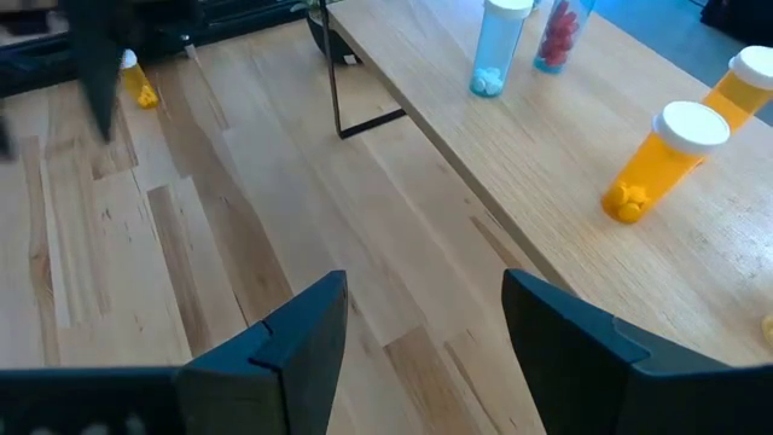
Relative distance to fingertips: is the yellow medicine bottle at <691, 131> or the teal-blue medicine bottle at <487, 73> closer?
the yellow medicine bottle
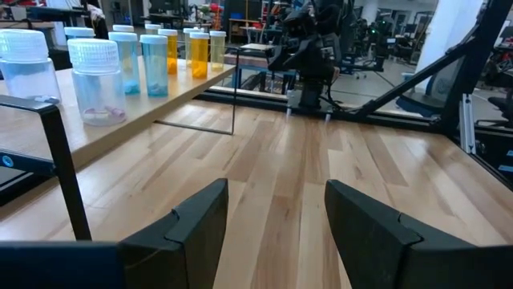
Relative distance to fingertips: is the yellow bottle at <200, 37> or the white cap at <24, 48> closer?
the white cap
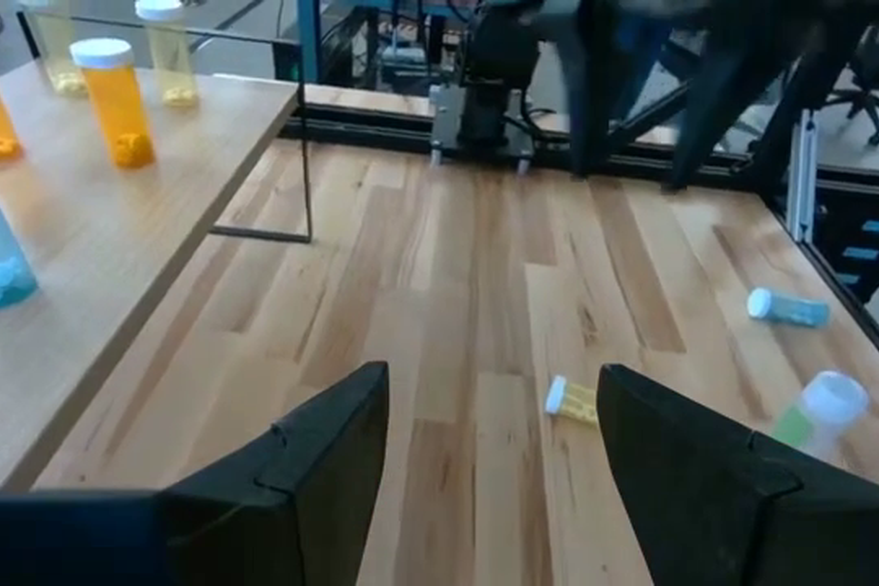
Relative distance to fingertips: is the yellow-tinted white-capped medicine bottle at <179, 83> or the yellow bottle at <103, 56> closer?
the yellow bottle
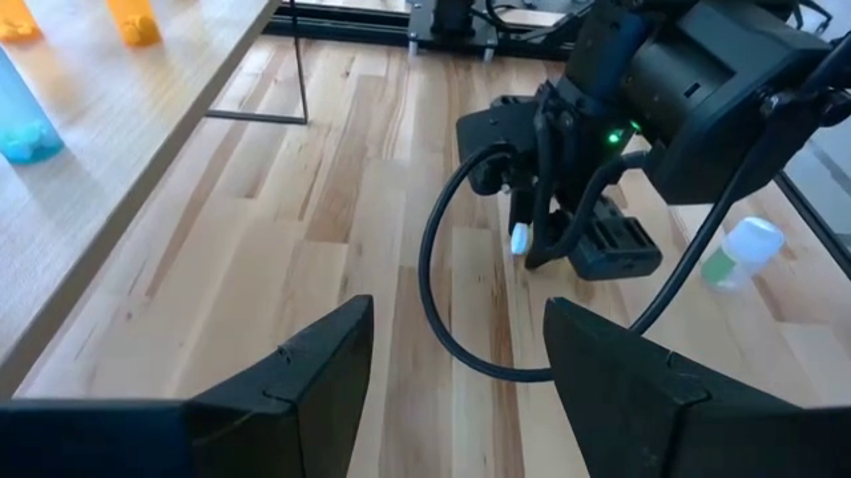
Relative distance to fingertips: is the white-capped pale blue bottle at <31, 144> or the yellow bottle at <134, 27> closer?
the white-capped pale blue bottle
